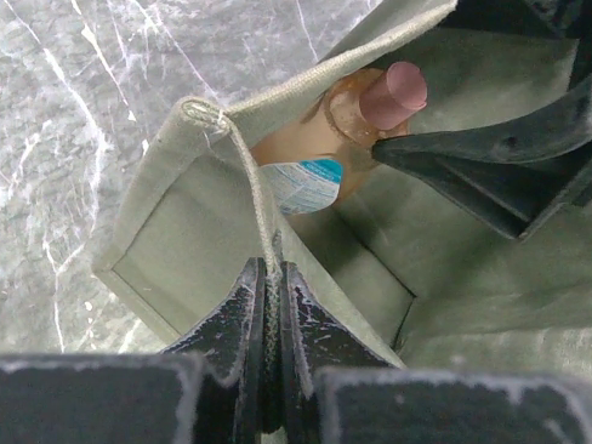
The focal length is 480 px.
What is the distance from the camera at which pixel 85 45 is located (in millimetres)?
405

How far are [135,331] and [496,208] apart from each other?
28.1 centimetres

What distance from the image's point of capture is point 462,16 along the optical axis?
0.848ft

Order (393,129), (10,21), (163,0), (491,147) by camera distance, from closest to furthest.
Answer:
(491,147) → (393,129) → (10,21) → (163,0)

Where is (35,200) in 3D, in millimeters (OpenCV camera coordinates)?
(-203, -17, 361)

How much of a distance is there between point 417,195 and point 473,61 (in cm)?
12.7

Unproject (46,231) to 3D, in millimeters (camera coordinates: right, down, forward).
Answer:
(-193, 7, 360)

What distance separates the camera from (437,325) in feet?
1.246

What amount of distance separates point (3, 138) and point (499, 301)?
398mm

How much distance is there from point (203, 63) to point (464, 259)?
11.58 inches

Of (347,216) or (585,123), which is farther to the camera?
(347,216)

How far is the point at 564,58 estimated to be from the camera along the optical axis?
0.253 m

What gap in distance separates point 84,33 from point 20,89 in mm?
77

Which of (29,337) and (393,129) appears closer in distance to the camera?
(393,129)

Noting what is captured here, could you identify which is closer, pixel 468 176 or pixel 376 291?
pixel 468 176

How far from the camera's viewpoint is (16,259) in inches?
13.64

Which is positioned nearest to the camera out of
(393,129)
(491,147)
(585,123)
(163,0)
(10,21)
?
(585,123)

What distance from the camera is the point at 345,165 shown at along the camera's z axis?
1.071 ft

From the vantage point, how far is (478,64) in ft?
0.944

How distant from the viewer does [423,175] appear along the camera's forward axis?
0.235 m

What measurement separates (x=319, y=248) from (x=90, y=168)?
21.1 centimetres

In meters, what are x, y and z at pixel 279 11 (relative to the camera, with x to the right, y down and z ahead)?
(-0.017, -0.225, 0.500)

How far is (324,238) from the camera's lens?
44.6 centimetres
